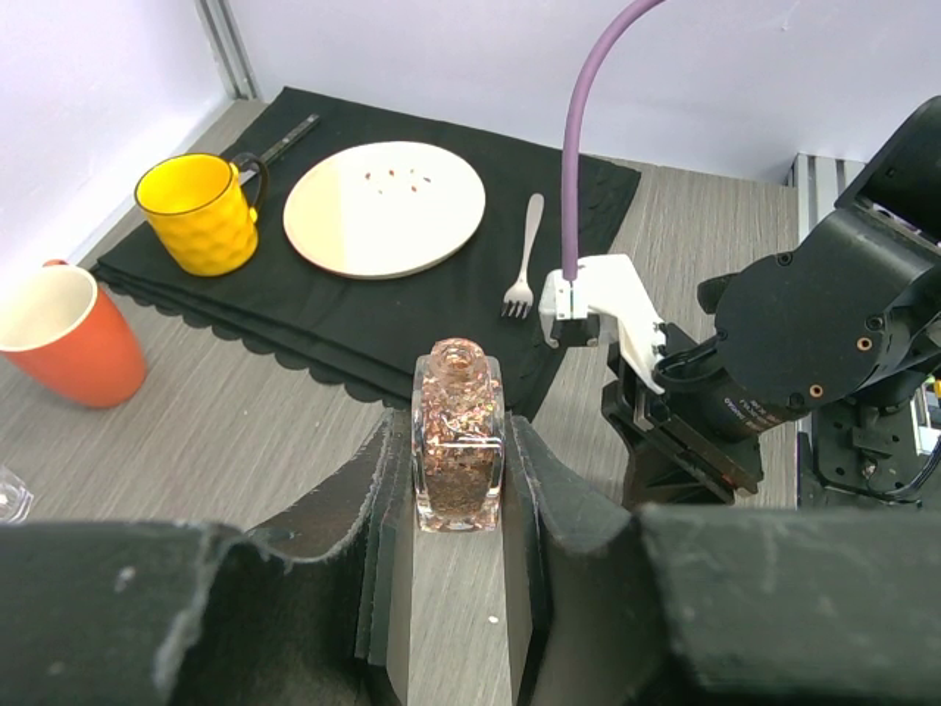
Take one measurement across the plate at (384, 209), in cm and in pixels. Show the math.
Actual size ≈ 20.9 cm
Edges: (284, 209), (482, 209)
Apparent size = 482 - 284 = 198 px
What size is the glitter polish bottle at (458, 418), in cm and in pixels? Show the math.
Actual size ≈ 4.6 cm
Edges: (458, 339), (458, 530)
Apparent size = 530 - 339 = 191 px
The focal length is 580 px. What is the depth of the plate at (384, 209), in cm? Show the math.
Depth = focal length × actual size / apparent size = 580 × 20.9 / 198 = 61.2 cm
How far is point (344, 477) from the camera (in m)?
0.099
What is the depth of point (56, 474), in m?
0.453
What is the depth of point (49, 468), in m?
0.457
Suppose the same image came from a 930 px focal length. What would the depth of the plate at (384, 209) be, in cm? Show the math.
Depth = focal length × actual size / apparent size = 930 × 20.9 / 198 = 98.2 cm
